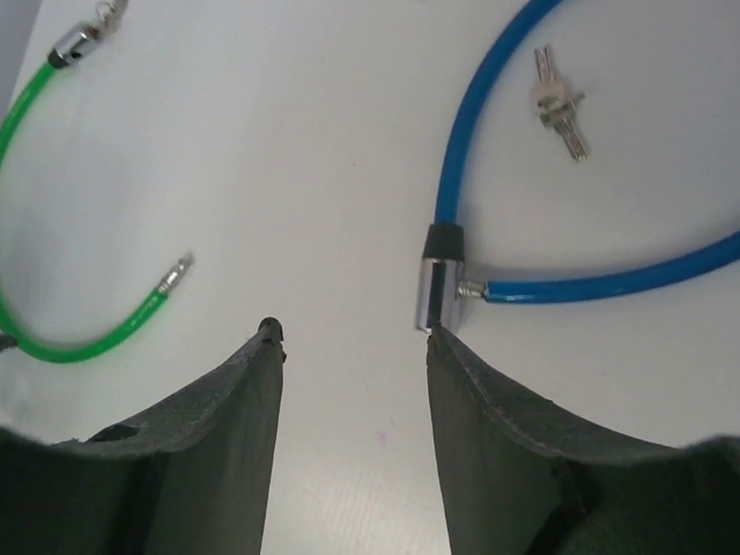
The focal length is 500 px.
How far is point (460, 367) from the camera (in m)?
0.107
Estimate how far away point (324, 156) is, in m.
0.337
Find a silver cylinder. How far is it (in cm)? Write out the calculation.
Pixel: (437, 312)
Opposite edges: (419, 293), (459, 297)
Span in the image = sqrt((459 - 419)^2 + (297 - 293)^2) = 40 px
True span: about 2.2 cm
Depth = focal length * true span / span in the image = 500 * 2.2 / 40 = 27.5 cm
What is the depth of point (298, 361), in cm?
32.9
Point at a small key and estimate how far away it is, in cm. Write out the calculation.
Pixel: (556, 103)
Opposite edges: (539, 119), (575, 93)
Span in the image = sqrt((575 - 539)^2 + (119 - 93)^2) = 44 px
True span: about 2.3 cm
Depth = focal length * true span / span in the image = 500 * 2.3 / 44 = 26.1 cm
